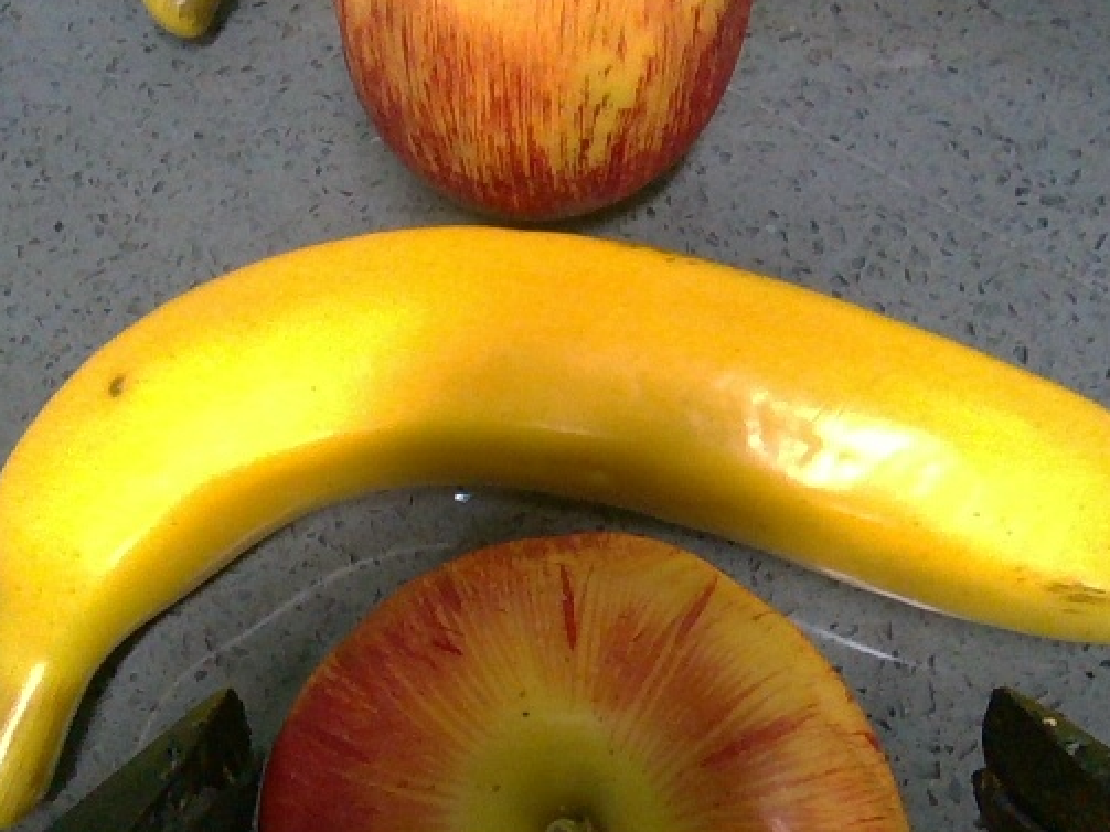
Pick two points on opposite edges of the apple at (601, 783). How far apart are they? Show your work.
Actual span ≈ 6.1 cm
Edge pixels: (263, 783), (894, 783)
Span in pixels = 894 - 263 = 631 px
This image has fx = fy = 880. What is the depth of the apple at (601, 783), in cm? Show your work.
Depth = focal length × actual span / span in pixels = 880 × 6.1 / 631 = 8.5 cm
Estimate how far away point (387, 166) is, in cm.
18.3
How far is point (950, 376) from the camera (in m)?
0.123
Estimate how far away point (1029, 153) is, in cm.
17.1
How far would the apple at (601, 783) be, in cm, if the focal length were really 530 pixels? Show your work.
Depth = focal length × actual span / span in pixels = 530 × 6.1 / 631 = 5.1 cm
